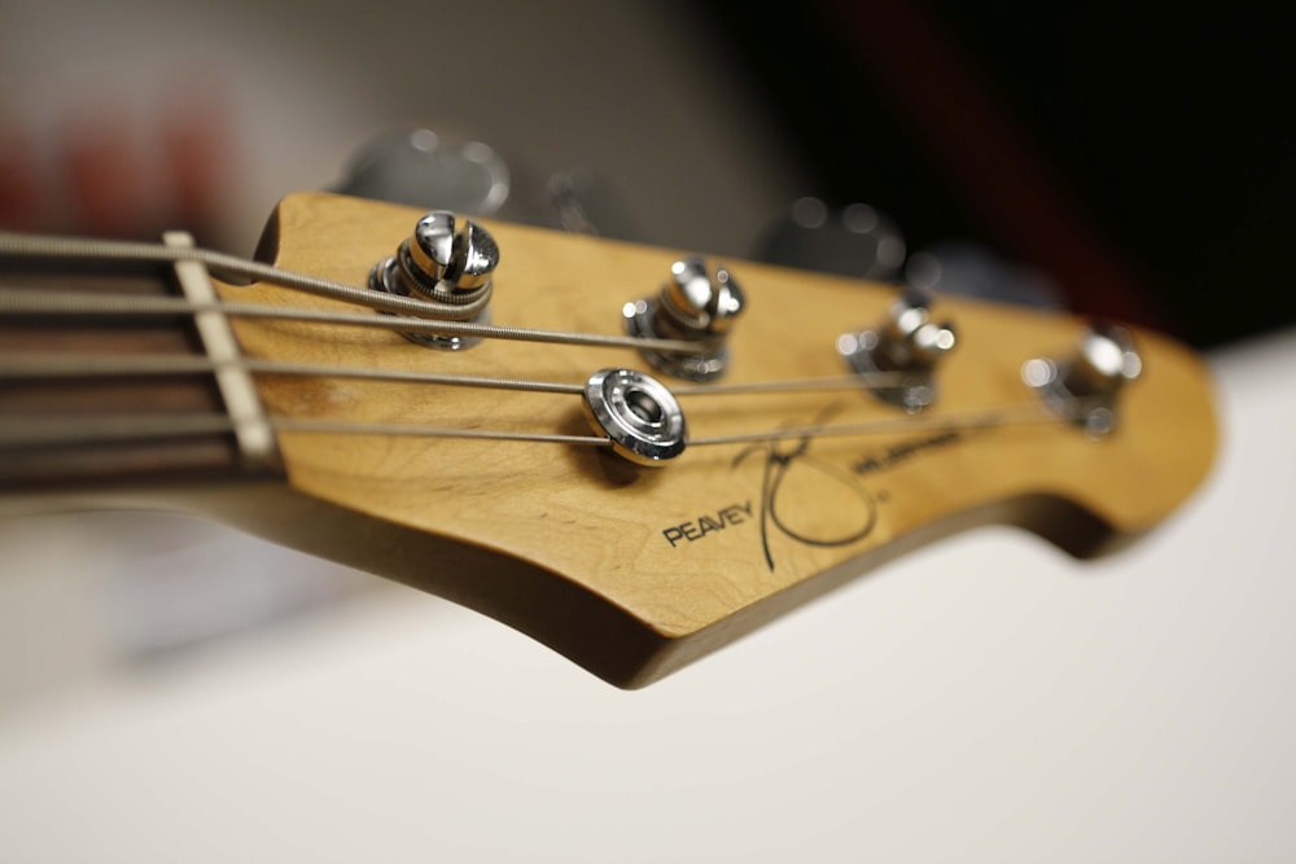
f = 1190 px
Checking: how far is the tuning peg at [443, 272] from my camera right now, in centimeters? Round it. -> 19 cm.
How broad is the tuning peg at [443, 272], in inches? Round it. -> Somewhere near 1 in.
